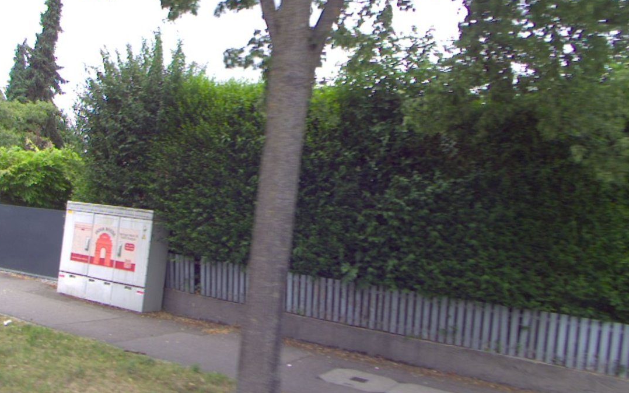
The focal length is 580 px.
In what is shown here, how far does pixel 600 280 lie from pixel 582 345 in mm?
774

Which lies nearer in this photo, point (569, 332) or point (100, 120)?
point (569, 332)

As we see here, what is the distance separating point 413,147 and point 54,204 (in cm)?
952

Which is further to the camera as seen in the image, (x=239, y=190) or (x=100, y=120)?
(x=100, y=120)

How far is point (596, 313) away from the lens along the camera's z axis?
6914mm

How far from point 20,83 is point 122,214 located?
77.4 ft

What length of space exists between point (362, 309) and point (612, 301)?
9.74 ft

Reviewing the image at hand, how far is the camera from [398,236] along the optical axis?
25.6 feet

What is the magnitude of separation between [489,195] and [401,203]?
1.08 metres

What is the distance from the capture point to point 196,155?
8933 millimetres

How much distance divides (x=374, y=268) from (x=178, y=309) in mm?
3430

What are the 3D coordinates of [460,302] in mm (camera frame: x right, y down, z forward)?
(1835, 1303, 7511)

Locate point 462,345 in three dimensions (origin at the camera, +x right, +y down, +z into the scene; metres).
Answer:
(1.89, 1.85, 7.56)

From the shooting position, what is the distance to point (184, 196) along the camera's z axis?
29.4 feet

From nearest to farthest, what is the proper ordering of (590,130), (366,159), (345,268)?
(590,130), (345,268), (366,159)

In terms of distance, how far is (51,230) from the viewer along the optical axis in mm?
11075

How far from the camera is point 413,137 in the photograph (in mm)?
8044

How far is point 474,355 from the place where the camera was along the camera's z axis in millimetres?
7404

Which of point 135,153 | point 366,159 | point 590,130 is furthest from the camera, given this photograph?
point 135,153

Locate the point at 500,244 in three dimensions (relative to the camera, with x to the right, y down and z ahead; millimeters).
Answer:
(2231, 570, 7289)

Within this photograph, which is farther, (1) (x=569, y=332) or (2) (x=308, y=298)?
(2) (x=308, y=298)

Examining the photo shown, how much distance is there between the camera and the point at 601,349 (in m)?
7.12

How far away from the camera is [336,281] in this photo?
8319 millimetres
